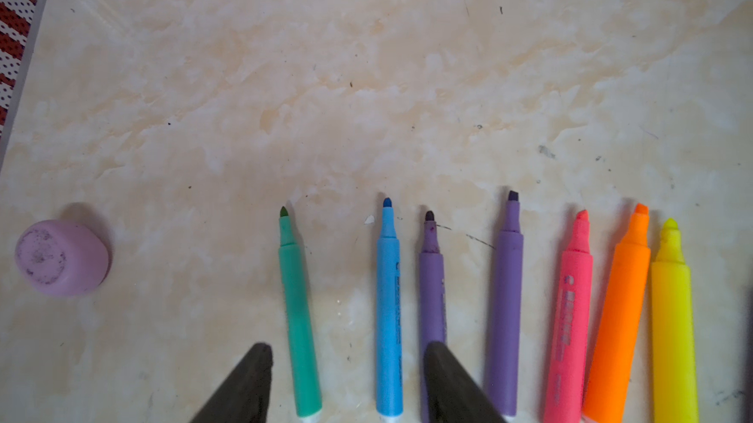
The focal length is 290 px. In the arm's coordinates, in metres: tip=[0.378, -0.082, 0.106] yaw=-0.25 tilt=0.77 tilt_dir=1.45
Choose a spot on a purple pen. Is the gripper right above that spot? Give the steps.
Purple pen: at (505, 308)
Where the gripper would land: (364, 325)
Error right in the image ≈ 0.083 m
Error up in the image ≈ 0.011 m
Image right, in the arm's axes = (cos(yaw), sin(yaw)) = (cos(-0.25), sin(-0.25)) = (0.969, -0.247)
Image up, in the arm's axes = (-sin(yaw), cos(yaw)) = (0.247, 0.969)
Move = error right × image right + error up × image up = 0.083 × (0.969, -0.247) + 0.011 × (0.247, 0.969) = (0.083, -0.010) m
New position = tip + move = (0.378, -0.082) + (0.083, -0.010) = (0.461, -0.092) m
Distance to move = √(0.083² + (-0.010)²) = 0.084 m
Lined up (within 0.02 m)? 0.084 ≥ 0.02, so no
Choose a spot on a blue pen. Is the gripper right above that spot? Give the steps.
Blue pen: at (388, 293)
Where the gripper would land: (364, 325)
Error right in the image ≈ 0.016 m
Error up in the image ≈ 0.019 m
Image right, in the arm's axes = (cos(yaw), sin(yaw)) = (cos(-0.25), sin(-0.25)) = (0.969, -0.247)
Image up, in the arm's axes = (-sin(yaw), cos(yaw)) = (0.247, 0.969)
Move = error right × image right + error up × image up = 0.016 × (0.969, -0.247) + 0.019 × (0.247, 0.969) = (0.020, 0.014) m
New position = tip + move = (0.378, -0.082) + (0.020, 0.014) = (0.398, -0.068) m
Distance to move = √(0.020² + 0.014²) = 0.024 m
Lined up (within 0.02 m)? 0.024 ≥ 0.02, so no
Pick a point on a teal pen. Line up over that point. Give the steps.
Teal pen: at (299, 329)
Where the gripper would land: (364, 325)
Error right in the image ≈ -0.040 m
Error up in the image ≈ -0.002 m
Image right, in the arm's axes = (cos(yaw), sin(yaw)) = (cos(-0.25), sin(-0.25)) = (0.969, -0.247)
Image up, in the arm's axes = (-sin(yaw), cos(yaw)) = (0.247, 0.969)
Move = error right × image right + error up × image up = -0.040 × (0.969, -0.247) + (-0.002) × (0.247, 0.969) = (-0.039, 0.008) m
New position = tip + move = (0.378, -0.082) + (-0.039, 0.008) = (0.339, -0.074) m
Distance to move = √((-0.039)² + 0.008²) = 0.040 m
Lined up already (within 0.02 m)? 0.040 ≥ 0.02, so no
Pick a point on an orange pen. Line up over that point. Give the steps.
Orange pen: at (603, 411)
Where the gripper would land: (364, 325)
Error right in the image ≈ 0.125 m
Error up in the image ≈ -0.037 m
Image right, in the arm's axes = (cos(yaw), sin(yaw)) = (cos(-0.25), sin(-0.25)) = (0.969, -0.247)
Image up, in the arm's axes = (-sin(yaw), cos(yaw)) = (0.247, 0.969)
Move = error right × image right + error up × image up = 0.125 × (0.969, -0.247) + (-0.037) × (0.247, 0.969) = (0.112, -0.067) m
New position = tip + move = (0.378, -0.082) + (0.112, -0.067) = (0.490, -0.149) m
Distance to move = √(0.112² + (-0.067)²) = 0.131 m
Lined up already (within 0.02 m)? 0.131 ≥ 0.02, so no
